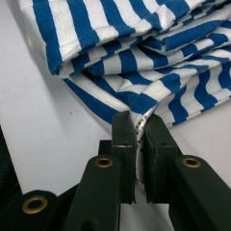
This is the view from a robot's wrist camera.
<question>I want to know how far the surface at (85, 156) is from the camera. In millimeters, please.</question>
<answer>about 116 millimeters</answer>
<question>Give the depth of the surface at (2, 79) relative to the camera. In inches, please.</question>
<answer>about 5.8 inches</answer>
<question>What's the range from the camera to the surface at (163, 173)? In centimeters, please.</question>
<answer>about 7.0 centimeters</answer>
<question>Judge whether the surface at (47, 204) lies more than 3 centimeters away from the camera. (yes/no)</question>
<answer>yes</answer>
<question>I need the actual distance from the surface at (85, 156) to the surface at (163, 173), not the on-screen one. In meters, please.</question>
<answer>about 0.056 meters</answer>
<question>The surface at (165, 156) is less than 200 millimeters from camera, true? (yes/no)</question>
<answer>yes</answer>
